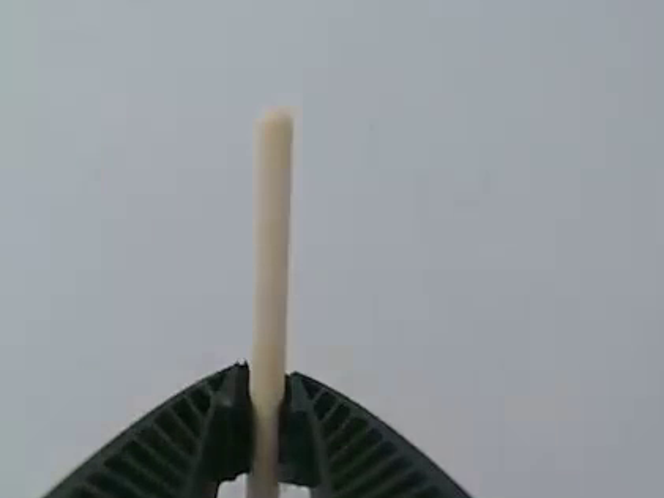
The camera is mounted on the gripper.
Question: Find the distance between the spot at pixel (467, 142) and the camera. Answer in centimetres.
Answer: 32.7 centimetres.

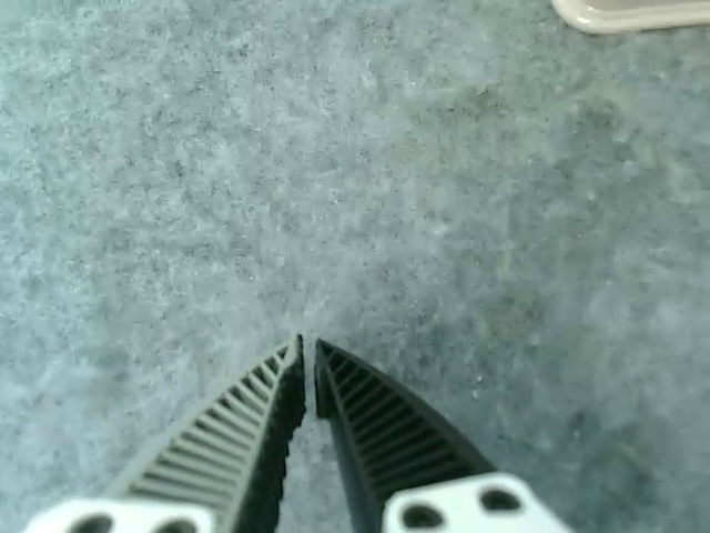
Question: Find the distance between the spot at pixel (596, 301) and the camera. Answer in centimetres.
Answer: 14.7 centimetres.

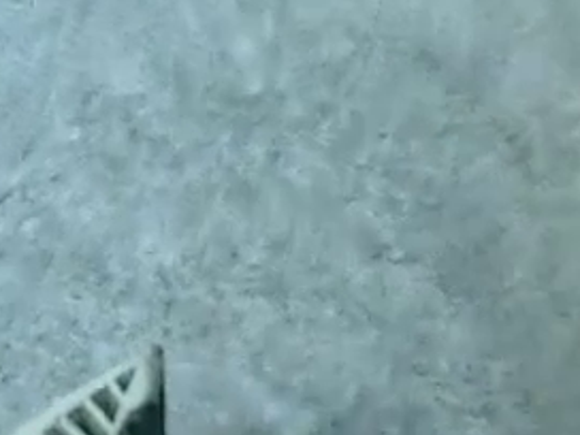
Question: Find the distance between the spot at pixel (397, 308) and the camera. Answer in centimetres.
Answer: 20.9 centimetres.

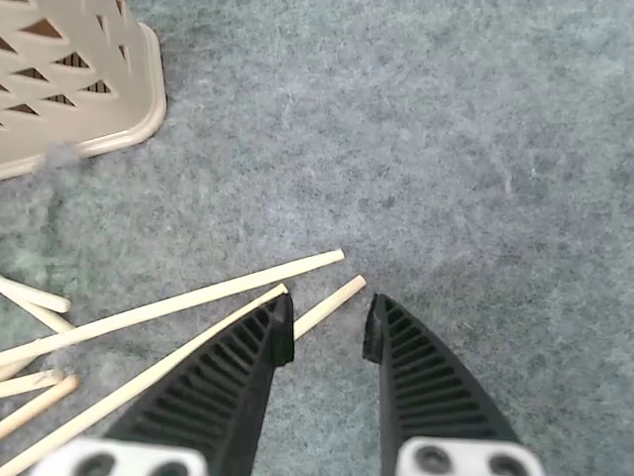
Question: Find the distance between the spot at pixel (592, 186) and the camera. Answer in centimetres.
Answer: 16.9 centimetres.

